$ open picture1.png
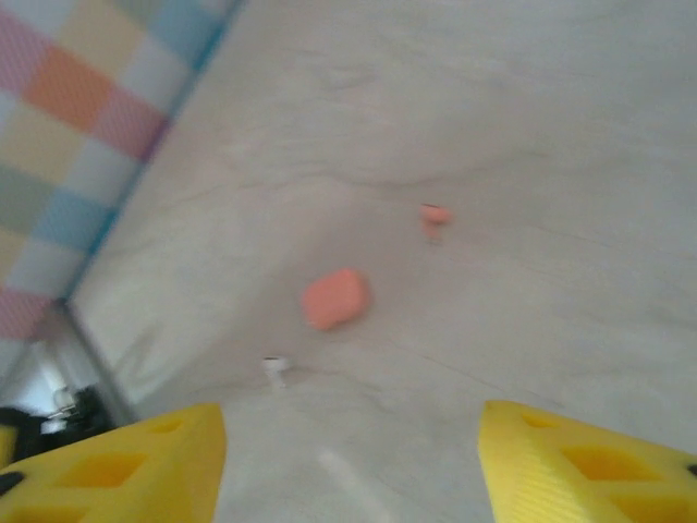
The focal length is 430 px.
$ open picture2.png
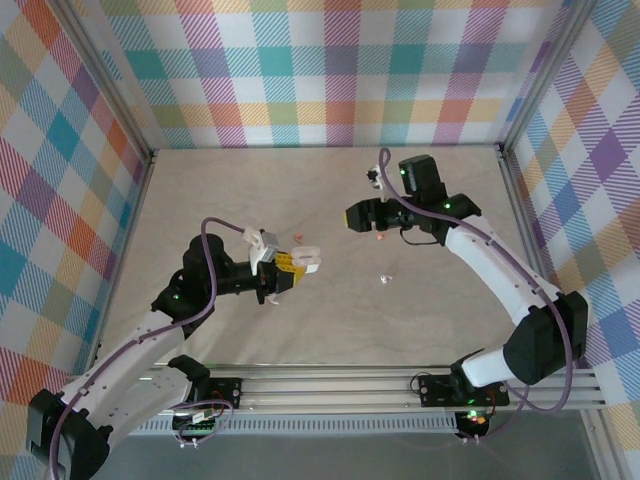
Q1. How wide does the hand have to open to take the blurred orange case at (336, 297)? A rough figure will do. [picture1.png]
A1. around 6 cm

